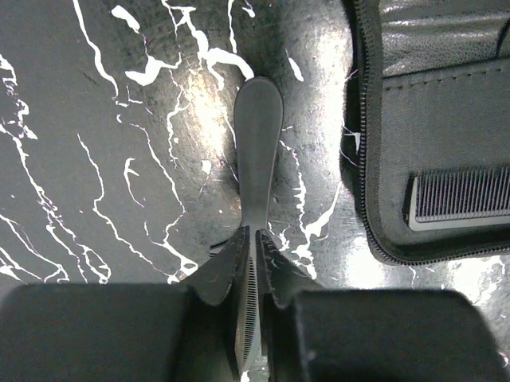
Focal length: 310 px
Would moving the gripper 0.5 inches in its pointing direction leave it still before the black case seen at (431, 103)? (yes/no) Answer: Yes.
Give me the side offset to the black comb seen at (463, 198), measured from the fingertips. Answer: 9.2 centimeters to the right.
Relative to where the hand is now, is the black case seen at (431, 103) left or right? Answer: Right.
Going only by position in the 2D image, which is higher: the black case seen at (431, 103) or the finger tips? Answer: The black case seen at (431, 103).
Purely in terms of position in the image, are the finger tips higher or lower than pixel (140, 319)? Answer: Higher.
